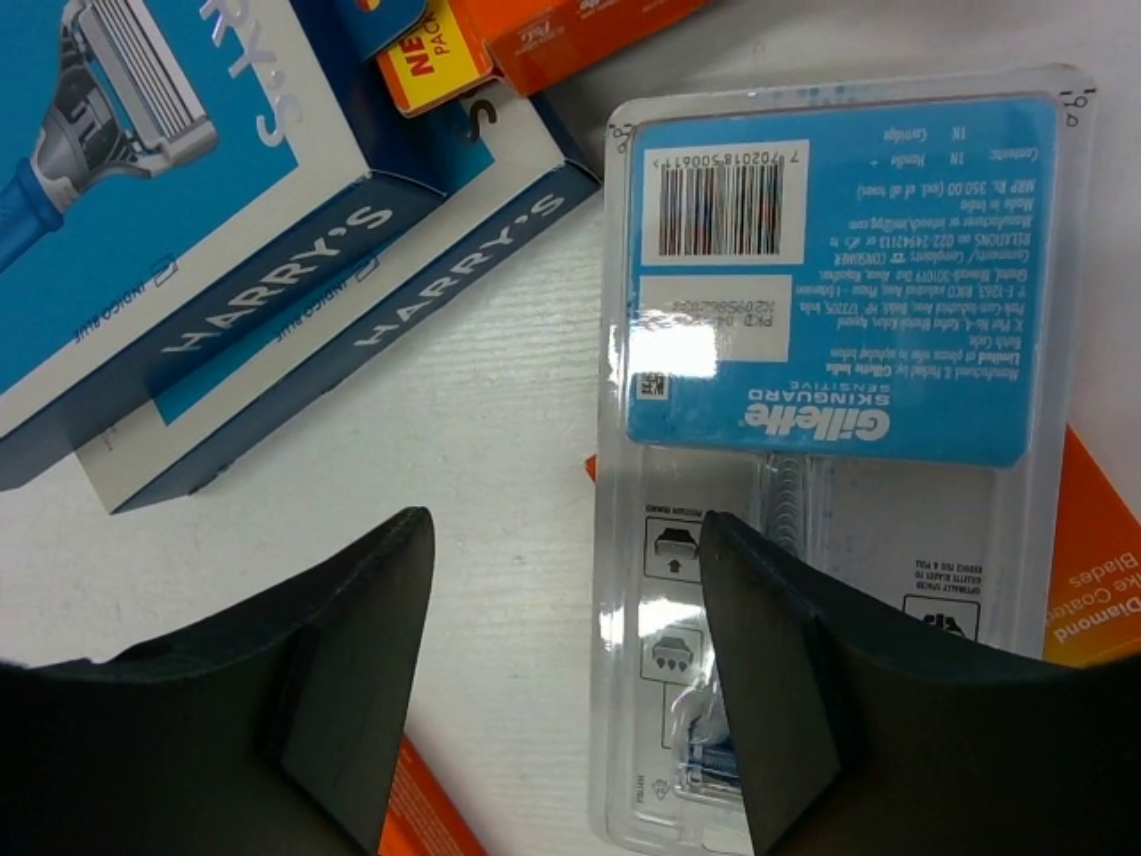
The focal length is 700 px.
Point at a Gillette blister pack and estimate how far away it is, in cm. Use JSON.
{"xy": [842, 302], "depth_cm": 14.7}
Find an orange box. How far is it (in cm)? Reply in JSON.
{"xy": [425, 824], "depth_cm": 22.9}
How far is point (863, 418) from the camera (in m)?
0.149
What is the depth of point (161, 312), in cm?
17.0
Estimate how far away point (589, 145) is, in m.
0.198
